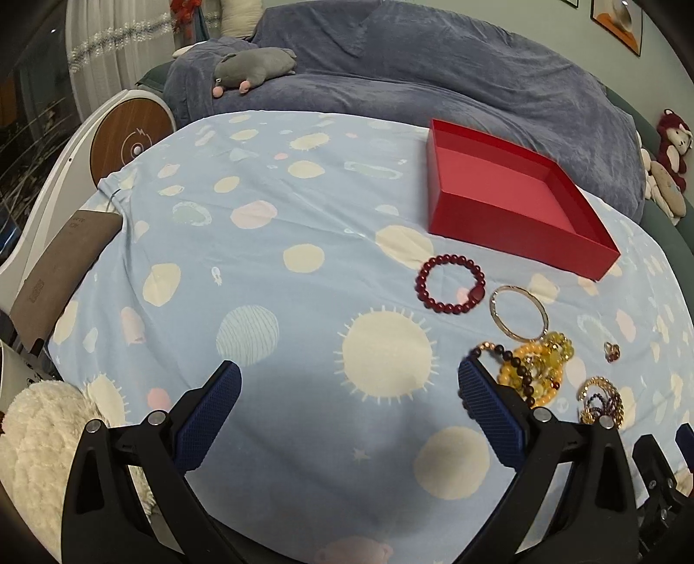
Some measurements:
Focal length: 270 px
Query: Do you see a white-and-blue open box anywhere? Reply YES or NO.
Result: NO
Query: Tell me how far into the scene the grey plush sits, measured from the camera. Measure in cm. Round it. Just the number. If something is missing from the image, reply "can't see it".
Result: 78
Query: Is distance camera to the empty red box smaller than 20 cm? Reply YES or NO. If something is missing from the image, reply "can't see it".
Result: NO
